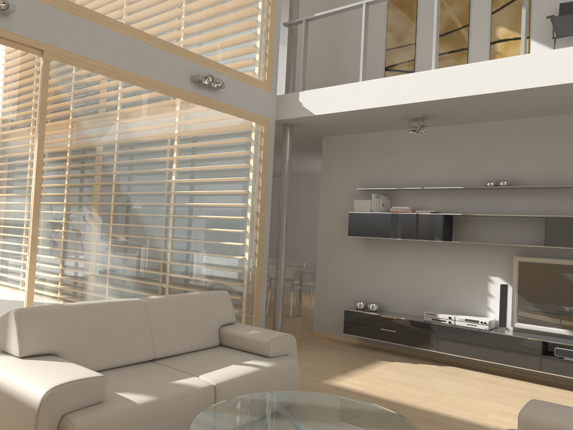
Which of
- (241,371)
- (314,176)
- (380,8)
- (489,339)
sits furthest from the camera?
(314,176)

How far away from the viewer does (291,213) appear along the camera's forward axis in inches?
467

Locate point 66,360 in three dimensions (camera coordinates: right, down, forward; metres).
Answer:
(-1.26, 0.84, 2.85)

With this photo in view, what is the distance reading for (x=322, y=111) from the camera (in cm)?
553

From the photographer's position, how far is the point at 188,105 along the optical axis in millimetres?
4885

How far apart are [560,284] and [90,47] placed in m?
4.84

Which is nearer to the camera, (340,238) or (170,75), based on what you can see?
(170,75)

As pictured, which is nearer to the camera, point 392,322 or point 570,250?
point 570,250

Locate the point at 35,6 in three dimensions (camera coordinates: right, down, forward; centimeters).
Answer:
(-187, -155, 370)

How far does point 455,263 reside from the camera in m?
5.63

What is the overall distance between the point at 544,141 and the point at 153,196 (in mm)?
3983

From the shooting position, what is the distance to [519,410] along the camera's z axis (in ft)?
13.5

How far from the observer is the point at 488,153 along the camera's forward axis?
18.0 feet

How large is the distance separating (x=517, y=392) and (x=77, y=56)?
482 centimetres

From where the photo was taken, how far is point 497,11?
550 cm

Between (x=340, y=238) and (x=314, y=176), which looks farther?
(x=314, y=176)

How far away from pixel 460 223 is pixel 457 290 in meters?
0.76

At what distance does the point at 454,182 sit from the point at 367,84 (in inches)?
60.7

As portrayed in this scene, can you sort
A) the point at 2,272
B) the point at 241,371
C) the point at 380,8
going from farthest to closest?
the point at 380,8, the point at 2,272, the point at 241,371

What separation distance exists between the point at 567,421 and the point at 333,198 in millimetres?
4594

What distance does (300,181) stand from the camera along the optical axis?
38.6ft

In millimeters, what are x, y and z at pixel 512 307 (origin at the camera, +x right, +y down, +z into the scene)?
(2346, 960, 5143)

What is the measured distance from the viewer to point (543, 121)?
16.9 ft
